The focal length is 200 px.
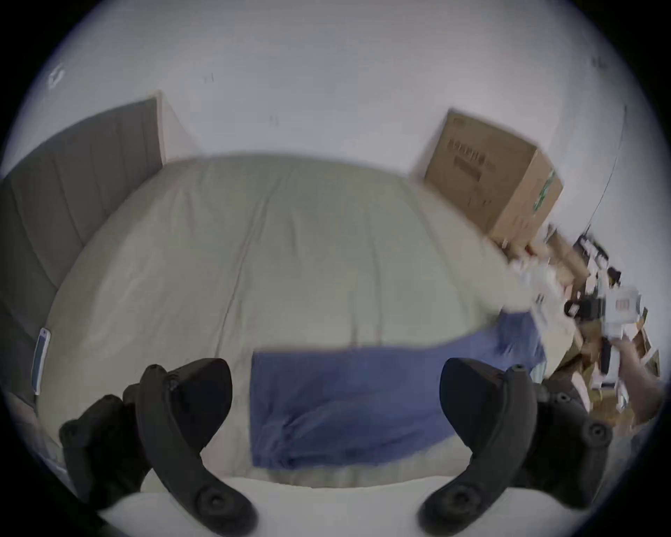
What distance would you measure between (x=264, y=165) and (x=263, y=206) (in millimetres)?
348

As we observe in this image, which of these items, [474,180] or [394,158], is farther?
[394,158]

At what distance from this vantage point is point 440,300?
384 millimetres

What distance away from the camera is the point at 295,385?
0.732 feet

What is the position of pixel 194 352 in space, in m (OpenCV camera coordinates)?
(-0.195, 0.114, 0.215)

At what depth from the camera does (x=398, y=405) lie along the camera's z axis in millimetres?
221

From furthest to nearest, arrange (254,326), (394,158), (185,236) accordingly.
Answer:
1. (394,158)
2. (185,236)
3. (254,326)

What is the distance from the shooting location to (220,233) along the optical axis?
0.384 metres

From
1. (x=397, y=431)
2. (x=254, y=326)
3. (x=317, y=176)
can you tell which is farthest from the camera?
(x=317, y=176)

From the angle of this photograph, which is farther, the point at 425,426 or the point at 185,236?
the point at 185,236

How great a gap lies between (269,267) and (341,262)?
14.1 centimetres

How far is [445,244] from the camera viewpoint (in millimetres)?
556

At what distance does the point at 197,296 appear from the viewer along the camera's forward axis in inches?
10.74

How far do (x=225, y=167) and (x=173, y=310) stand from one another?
0.648 meters

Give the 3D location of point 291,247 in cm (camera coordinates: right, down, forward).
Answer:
(-9.0, -4.5, 39.7)

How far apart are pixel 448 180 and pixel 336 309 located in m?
1.031

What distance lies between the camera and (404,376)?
25.3 centimetres

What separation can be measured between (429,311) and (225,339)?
0.357 metres

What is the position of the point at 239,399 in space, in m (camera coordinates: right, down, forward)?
(-0.119, 0.161, 0.193)

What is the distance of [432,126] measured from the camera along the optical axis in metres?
0.862

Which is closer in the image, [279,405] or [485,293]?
[279,405]

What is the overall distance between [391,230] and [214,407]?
0.538 meters

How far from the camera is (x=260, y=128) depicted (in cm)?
73.8
